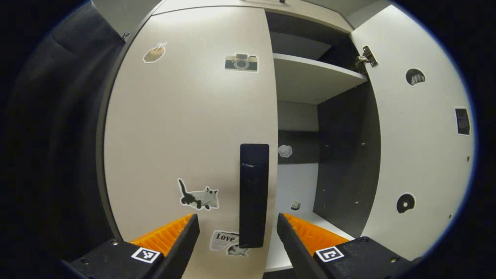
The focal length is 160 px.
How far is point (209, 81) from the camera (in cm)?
18.1
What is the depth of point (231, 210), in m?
0.182
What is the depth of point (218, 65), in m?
0.182
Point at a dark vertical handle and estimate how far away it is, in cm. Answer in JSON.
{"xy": [254, 151], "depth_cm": 15.0}
